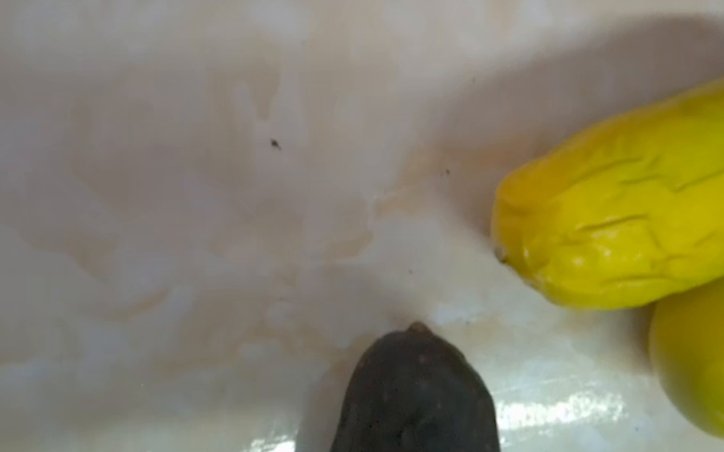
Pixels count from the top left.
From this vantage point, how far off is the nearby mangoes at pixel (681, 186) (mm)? The camera is 118 mm from the nearby mangoes at pixel (681, 186).
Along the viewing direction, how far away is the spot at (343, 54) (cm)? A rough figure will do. That's 15 cm.
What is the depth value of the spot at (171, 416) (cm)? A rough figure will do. Roughly 15 cm.
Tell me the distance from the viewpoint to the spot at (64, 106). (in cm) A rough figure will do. The spot at (64, 106) sits about 14 cm away.
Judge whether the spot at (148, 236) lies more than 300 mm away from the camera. no
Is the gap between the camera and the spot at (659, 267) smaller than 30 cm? yes
